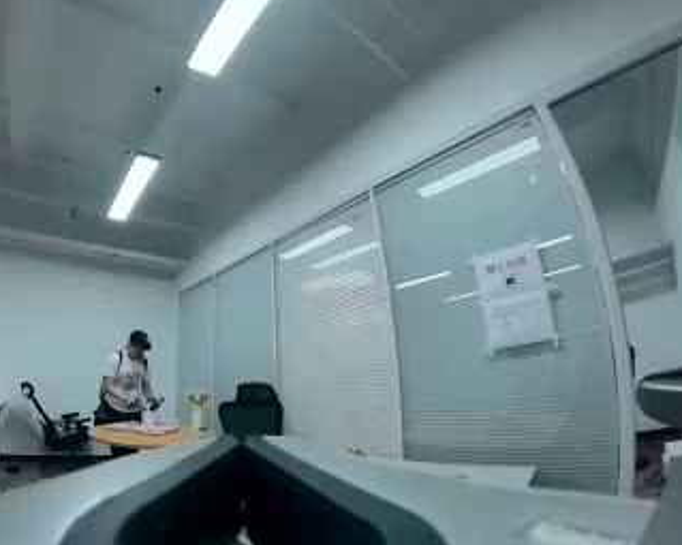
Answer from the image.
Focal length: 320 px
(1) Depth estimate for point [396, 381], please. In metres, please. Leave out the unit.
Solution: 1.843
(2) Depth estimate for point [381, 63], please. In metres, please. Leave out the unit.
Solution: 2.255
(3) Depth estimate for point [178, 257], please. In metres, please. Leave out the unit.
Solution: 4.169
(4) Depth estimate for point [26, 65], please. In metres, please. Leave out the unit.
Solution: 1.579
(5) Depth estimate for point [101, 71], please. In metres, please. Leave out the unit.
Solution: 1.969
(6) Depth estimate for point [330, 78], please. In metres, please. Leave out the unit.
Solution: 2.602
